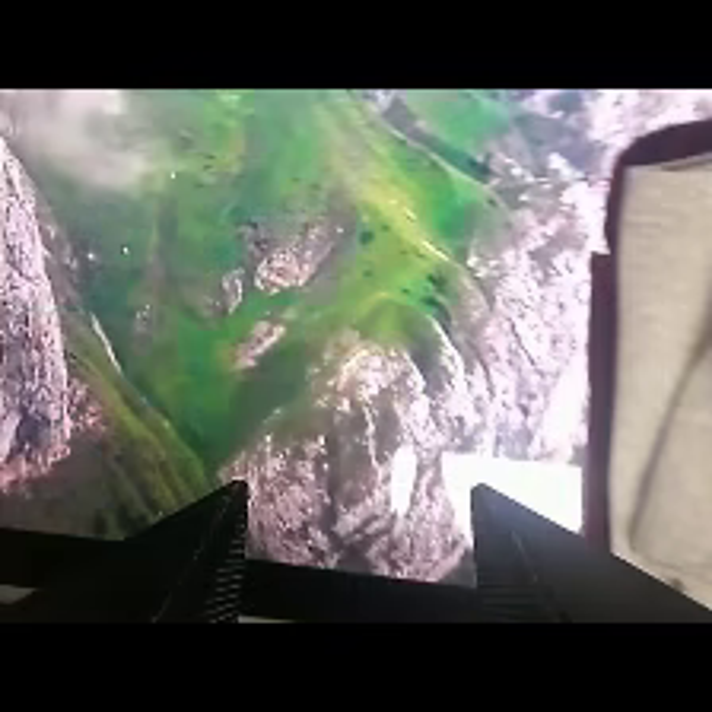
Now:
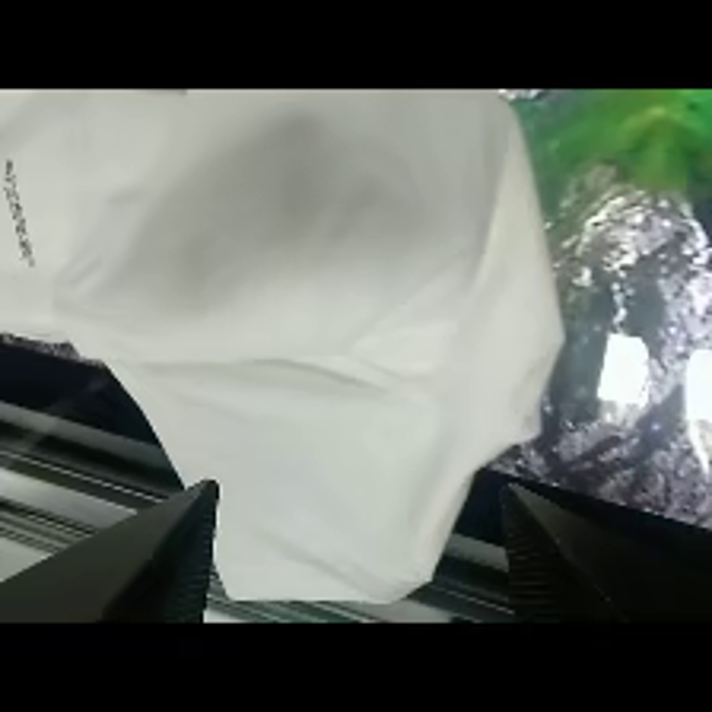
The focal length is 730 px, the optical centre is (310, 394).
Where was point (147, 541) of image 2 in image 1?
on the gripper
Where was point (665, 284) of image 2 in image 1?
[393, 414]
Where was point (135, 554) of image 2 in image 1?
on the gripper
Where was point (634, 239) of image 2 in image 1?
[369, 385]
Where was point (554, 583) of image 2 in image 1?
on the gripper
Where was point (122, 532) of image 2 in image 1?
on the gripper
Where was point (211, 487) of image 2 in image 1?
on the gripper
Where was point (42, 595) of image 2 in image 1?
on the gripper
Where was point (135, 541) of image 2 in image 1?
on the gripper
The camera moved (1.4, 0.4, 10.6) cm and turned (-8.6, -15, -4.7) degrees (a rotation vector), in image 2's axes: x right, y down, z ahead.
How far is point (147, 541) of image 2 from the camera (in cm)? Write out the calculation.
In image 1: it moves with the camera, so can't triangulate
Estimated depth ≈ 12.8 cm
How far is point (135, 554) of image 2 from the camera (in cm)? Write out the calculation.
In image 1: it moves with the camera, so can't triangulate
Estimated depth ≈ 12.3 cm
